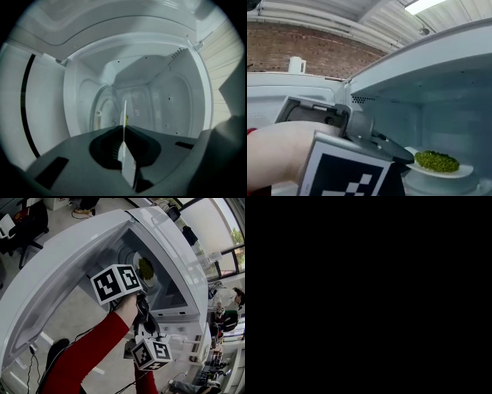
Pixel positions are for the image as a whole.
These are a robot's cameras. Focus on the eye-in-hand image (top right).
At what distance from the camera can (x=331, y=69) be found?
2.26 m

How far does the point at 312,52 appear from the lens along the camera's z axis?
2117 mm

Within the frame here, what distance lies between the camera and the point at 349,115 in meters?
0.13

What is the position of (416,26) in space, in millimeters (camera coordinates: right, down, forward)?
(775, -1389, 2400)

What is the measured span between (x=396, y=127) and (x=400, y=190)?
218 millimetres

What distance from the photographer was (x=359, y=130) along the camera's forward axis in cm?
13.1

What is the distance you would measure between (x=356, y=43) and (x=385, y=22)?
632 millimetres

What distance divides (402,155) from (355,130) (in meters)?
0.09

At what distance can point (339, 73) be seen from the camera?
2326 mm

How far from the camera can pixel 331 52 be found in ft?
7.52

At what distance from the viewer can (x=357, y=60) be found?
253.1cm

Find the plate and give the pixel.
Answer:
(459, 172)

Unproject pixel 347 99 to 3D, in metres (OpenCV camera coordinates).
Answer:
(-0.045, 0.002, 0.279)

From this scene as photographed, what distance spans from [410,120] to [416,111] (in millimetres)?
34

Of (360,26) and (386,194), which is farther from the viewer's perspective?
(360,26)

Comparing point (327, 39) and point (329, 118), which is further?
point (327, 39)

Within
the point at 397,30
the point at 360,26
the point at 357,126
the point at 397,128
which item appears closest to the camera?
the point at 357,126

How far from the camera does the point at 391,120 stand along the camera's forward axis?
0.34m

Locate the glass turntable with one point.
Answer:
(463,189)
